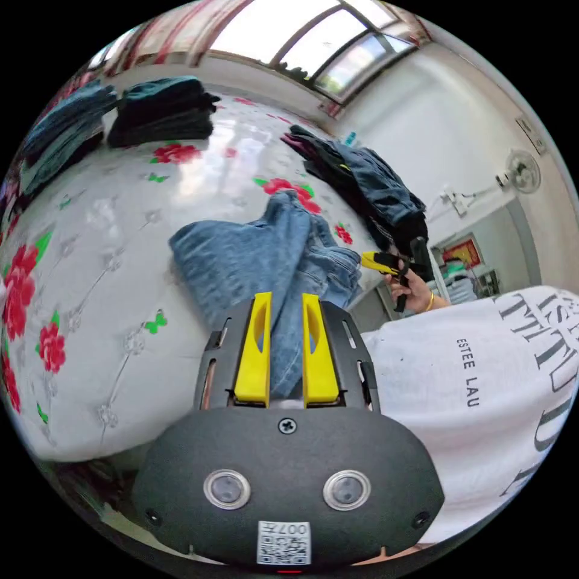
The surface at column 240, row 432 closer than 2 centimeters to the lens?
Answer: No.
